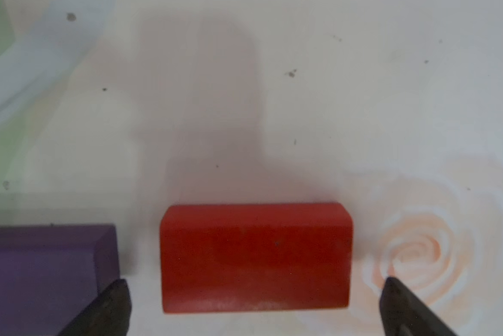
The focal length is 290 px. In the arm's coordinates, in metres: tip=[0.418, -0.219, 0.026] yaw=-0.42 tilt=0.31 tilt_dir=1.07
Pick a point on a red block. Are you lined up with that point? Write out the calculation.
Red block: pixel (243, 257)
Spot straight below the gripper: (259, 296)
Offset right in the picture ≈ -0.005 m
Offset up in the picture ≈ 0.014 m
Picture right, in the arm's axes = (cos(yaw), sin(yaw)) = (cos(-0.42), sin(-0.42)) = (0.913, -0.408)
Picture up, in the arm's axes = (-sin(yaw), cos(yaw)) = (0.408, 0.913)
Move = offset right · picture right + offset up · picture up = -0.005 · (0.913, -0.408) + 0.014 · (0.408, 0.913) = (0.001, 0.015) m
New position = tip + move = (0.418, -0.219) + (0.001, 0.015) = (0.419, -0.204) m
Length of the move = √(0.001² + 0.015²) = 0.015 m
Lined up (within 0.02 m)? 0.015 < 0.02, so yes
